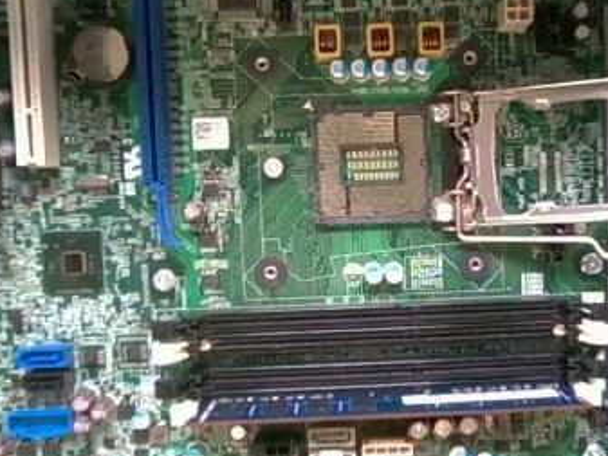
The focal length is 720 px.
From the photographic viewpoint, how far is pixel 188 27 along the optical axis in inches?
10.38

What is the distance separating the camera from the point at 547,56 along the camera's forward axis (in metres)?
0.256

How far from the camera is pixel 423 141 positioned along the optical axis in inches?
10.14

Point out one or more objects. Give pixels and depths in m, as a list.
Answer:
- processor socket [381, 164]: 0.259 m
- ram [381, 404]: 0.241 m

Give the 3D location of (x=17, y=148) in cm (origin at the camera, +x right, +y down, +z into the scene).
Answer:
(-9.7, -2.7, 25.3)

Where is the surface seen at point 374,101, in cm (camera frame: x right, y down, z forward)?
(2.6, -4.6, 26.0)

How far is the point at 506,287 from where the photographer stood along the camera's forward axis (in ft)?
0.847

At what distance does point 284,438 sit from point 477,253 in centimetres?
9.8

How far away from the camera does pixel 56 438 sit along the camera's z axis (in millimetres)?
268

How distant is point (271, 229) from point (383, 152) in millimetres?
50

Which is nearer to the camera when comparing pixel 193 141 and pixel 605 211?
pixel 605 211

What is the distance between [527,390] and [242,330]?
0.104 m

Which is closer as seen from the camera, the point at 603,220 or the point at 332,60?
the point at 603,220

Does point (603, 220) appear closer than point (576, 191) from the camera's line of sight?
Yes

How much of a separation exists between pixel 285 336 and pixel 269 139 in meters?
0.071

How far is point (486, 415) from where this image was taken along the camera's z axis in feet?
0.825

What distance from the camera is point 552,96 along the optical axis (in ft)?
0.792

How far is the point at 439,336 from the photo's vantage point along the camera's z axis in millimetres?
255
